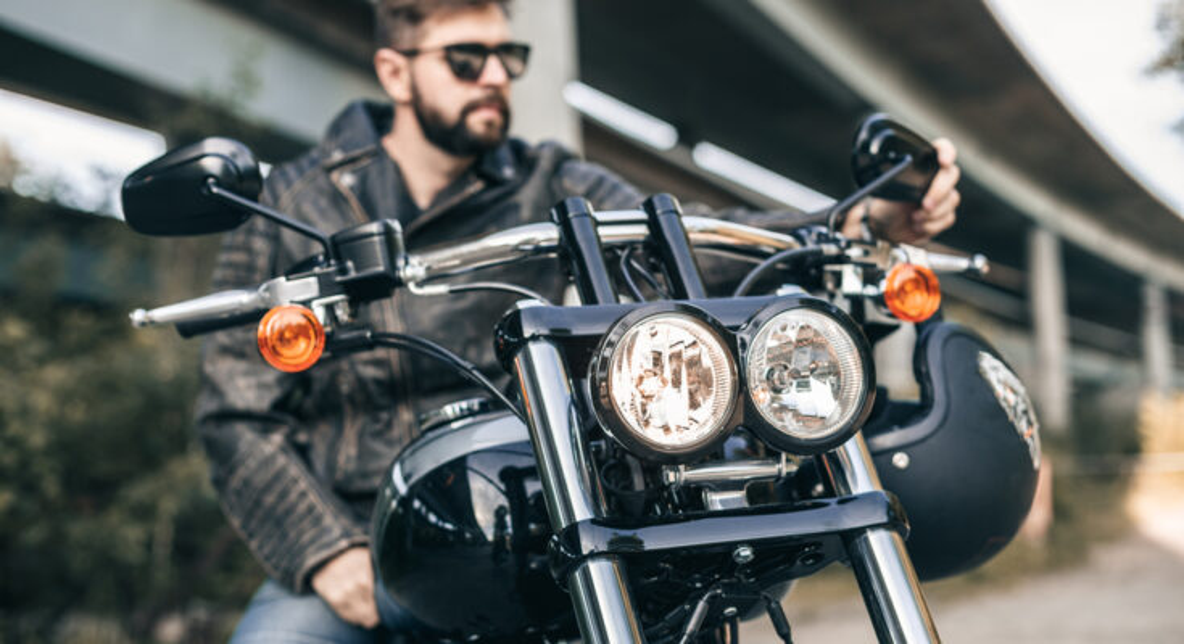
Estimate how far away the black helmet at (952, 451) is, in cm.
142.1
